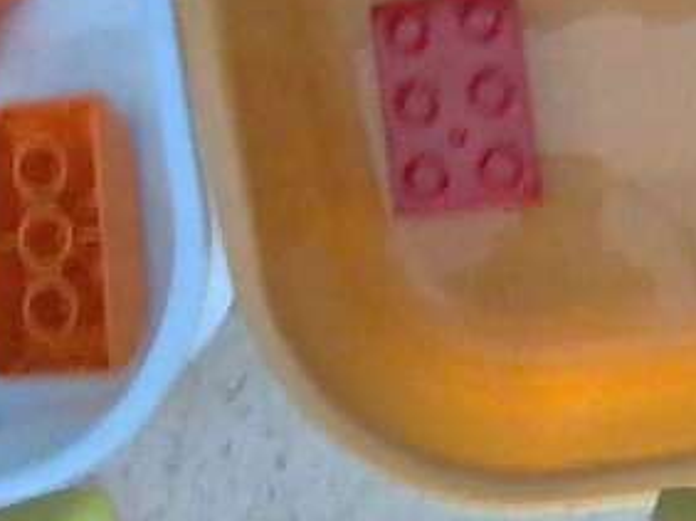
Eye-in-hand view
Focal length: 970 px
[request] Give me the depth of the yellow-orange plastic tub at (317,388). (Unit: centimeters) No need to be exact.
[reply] Approximately 17 cm.
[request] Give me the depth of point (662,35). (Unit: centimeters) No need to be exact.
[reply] Approximately 21 cm.
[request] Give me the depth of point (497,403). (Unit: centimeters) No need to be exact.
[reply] Approximately 20 cm.
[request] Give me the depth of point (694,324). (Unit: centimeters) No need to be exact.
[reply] Approximately 21 cm.
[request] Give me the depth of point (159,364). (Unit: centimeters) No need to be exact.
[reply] Approximately 17 cm.
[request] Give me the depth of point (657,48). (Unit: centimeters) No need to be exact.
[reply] Approximately 21 cm.
